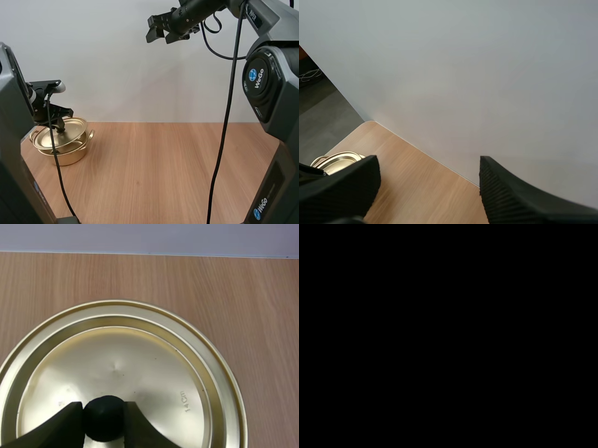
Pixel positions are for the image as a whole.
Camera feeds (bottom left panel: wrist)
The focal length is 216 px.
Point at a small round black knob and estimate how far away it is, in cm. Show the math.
Location: (104, 420)
Edges: (104, 396), (104, 442)
Apparent size = 442 - 396 = 46 px
Physical size ≈ 2.5 cm
Depth = focal length * physical size / apparent size = 216 * 2.5 / 46 = 11.7 cm
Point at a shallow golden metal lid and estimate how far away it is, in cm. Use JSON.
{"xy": [128, 362], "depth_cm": 14.8}
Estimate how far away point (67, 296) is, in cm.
26.8
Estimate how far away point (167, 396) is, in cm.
14.3
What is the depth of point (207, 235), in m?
0.27
